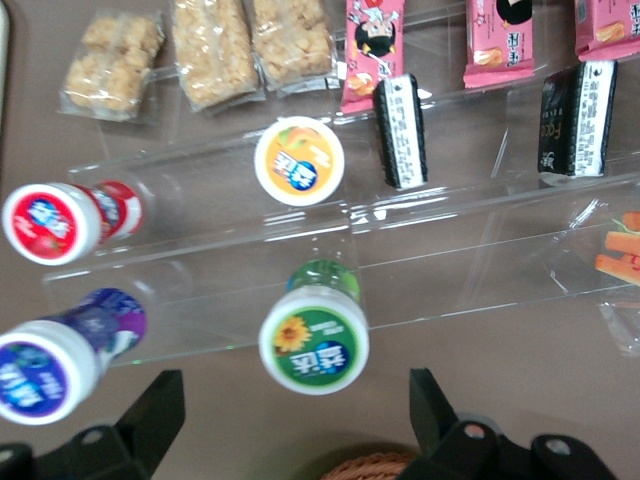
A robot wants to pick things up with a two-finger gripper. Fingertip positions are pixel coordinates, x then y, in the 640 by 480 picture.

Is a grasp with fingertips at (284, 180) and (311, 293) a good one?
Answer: No

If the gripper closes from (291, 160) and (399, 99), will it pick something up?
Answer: No

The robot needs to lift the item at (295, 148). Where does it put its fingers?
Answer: [[302, 105], [304, 215]]

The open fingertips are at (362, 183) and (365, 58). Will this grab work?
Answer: No

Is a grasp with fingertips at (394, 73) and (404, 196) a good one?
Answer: Yes

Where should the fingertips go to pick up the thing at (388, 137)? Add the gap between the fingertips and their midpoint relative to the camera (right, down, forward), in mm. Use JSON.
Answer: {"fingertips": [[359, 142], [430, 132]], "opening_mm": 53, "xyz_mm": [52, -76, 285]}

